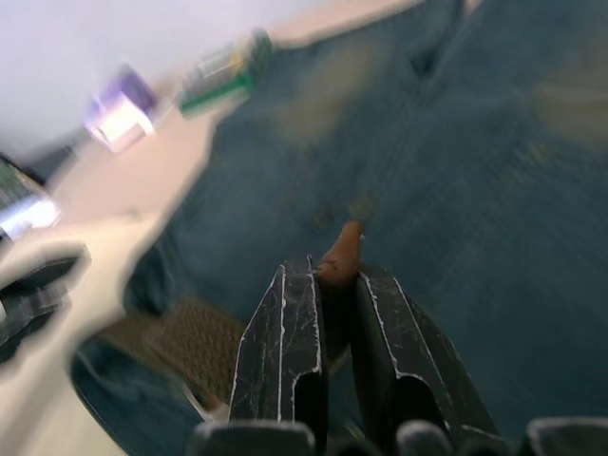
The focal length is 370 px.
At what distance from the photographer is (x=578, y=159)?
20.9 centimetres

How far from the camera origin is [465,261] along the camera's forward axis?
0.210 meters

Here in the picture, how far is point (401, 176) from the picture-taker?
0.861 ft

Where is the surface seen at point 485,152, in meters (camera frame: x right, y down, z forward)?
(0.116, -0.050, 0.238)

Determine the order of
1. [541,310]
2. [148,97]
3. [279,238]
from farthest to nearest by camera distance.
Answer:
[148,97], [279,238], [541,310]

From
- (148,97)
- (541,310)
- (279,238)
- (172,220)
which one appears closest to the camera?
(541,310)

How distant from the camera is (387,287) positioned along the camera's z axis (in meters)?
0.076

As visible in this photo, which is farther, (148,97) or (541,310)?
(148,97)

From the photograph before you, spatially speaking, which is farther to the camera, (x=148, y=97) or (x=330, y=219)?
(x=148, y=97)

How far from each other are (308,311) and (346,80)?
1.158 ft

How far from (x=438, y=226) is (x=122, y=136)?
590mm

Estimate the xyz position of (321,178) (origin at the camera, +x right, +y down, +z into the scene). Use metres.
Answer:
(0.014, -0.043, 0.310)

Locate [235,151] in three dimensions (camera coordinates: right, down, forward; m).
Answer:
(-0.076, -0.086, 0.407)

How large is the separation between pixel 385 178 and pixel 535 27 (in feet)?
0.566

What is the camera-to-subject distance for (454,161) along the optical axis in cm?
24.6

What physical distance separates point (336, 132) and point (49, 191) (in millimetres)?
623

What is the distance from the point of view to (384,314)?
2.71 inches

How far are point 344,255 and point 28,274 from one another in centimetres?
26.3

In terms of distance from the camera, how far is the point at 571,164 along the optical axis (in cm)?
21.0

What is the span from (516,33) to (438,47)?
5.8 centimetres

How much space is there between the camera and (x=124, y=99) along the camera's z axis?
1.973 ft

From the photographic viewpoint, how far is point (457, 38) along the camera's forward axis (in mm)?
311

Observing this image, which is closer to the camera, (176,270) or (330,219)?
(330,219)
